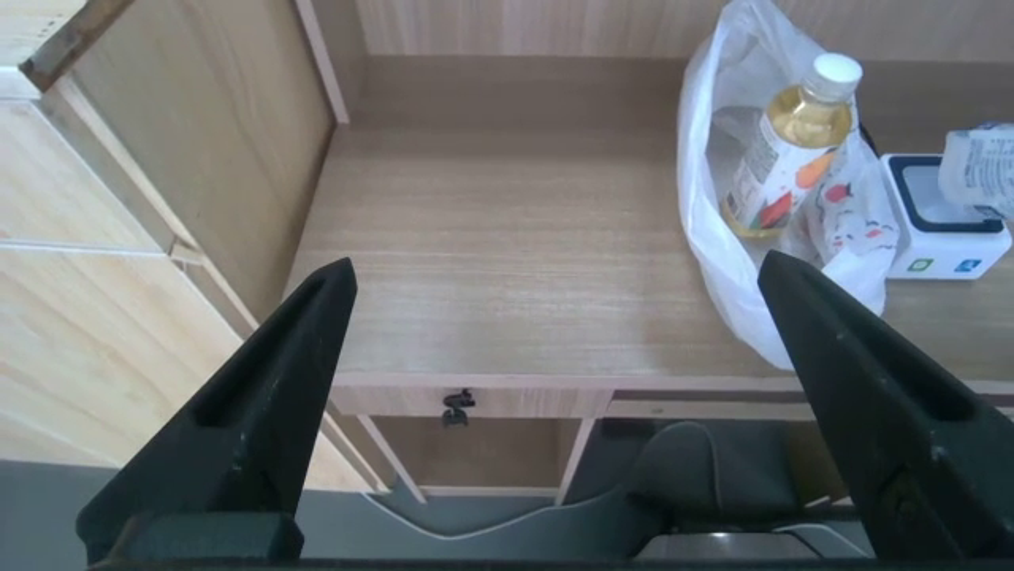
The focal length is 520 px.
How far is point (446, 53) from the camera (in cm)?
69.8
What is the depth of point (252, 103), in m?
0.458
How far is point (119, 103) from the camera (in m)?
0.312
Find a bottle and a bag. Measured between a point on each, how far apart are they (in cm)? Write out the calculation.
Bottle: at (804, 127), depth ~ 42.4 cm
Bag: at (754, 56), depth ~ 53.7 cm
Offset across the image ~ 11.2 cm
Depth offset = 53.7 - 42.4 = 11.3 cm
Total distance = sqrt(offset across the image**2 + depth offset**2) = sqrt(11.2**2 + 11.3**2) = 15.9 cm
